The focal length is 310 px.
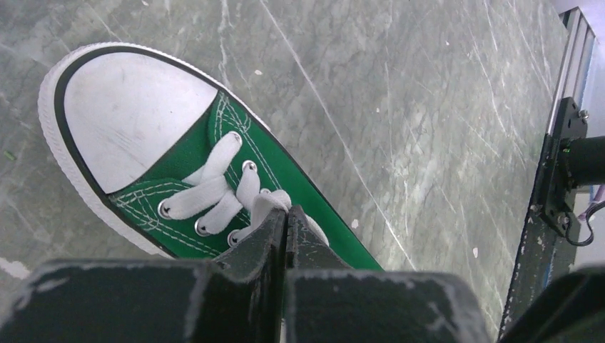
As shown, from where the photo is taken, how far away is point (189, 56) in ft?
0.61

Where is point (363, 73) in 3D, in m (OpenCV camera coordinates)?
(0.051, -0.083, 0.256)

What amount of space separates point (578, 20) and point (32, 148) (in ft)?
2.39

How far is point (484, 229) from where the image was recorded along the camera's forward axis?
1.053 feet

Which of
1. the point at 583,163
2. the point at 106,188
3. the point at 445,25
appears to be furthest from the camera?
the point at 583,163

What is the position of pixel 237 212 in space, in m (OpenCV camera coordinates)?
(-0.029, 0.018, 0.141)

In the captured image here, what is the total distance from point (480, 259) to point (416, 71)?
7.91 inches

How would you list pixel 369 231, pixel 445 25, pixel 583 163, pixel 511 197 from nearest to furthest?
pixel 369 231, pixel 445 25, pixel 511 197, pixel 583 163

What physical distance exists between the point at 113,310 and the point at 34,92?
16.9 cm

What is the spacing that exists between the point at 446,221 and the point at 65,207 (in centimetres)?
29.1

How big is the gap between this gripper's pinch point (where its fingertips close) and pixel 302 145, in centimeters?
8.0

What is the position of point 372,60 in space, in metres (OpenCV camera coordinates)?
(0.060, -0.097, 0.262)

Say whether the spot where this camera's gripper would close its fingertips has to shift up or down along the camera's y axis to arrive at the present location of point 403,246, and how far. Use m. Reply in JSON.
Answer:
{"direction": "down", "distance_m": 0.044}

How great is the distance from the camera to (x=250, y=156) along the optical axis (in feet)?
0.52

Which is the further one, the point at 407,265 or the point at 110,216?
the point at 407,265

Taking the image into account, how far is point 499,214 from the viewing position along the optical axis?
1.111ft

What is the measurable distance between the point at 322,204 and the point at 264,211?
5.2cm

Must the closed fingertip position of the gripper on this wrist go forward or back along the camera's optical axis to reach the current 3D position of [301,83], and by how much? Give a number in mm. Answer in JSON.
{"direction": "forward", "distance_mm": 75}

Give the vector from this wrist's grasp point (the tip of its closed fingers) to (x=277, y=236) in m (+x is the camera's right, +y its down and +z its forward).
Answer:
(-0.002, 0.003, -0.048)

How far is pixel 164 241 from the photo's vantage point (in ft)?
0.46

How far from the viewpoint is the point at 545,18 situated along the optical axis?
1.473 feet

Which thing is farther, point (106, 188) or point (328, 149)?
point (328, 149)

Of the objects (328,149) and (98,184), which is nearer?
(98,184)

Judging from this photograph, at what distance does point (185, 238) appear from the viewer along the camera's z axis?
138 millimetres

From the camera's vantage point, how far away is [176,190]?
0.13m

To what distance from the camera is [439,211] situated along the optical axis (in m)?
0.29

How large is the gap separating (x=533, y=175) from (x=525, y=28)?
20.0 cm
